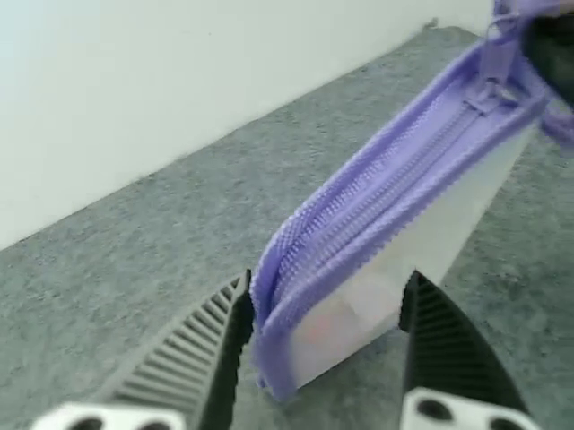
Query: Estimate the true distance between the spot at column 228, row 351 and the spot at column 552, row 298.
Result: About 28.6 cm.
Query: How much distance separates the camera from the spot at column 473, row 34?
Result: About 60.9 cm.
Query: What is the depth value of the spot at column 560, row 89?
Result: About 9.8 cm.
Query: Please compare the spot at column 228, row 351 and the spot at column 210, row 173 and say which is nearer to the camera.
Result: The spot at column 228, row 351.
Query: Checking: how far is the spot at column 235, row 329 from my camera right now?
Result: About 10.9 cm.
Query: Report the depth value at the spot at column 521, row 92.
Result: About 11.3 cm.
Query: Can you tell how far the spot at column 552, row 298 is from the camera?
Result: About 29.5 cm.
